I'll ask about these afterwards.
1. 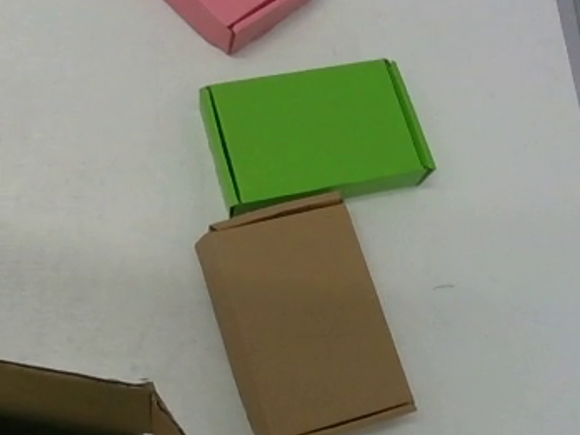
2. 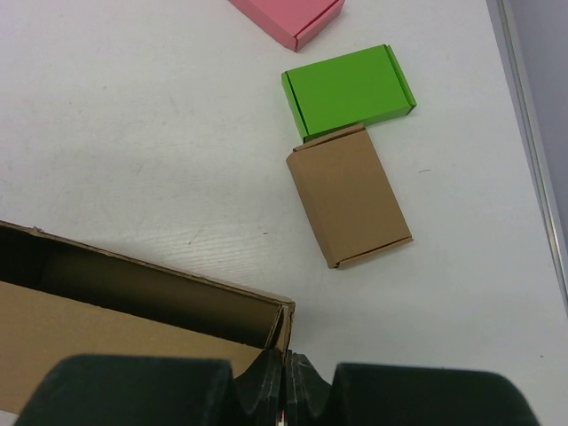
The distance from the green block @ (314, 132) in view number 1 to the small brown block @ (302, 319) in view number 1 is 11.5 centimeters.
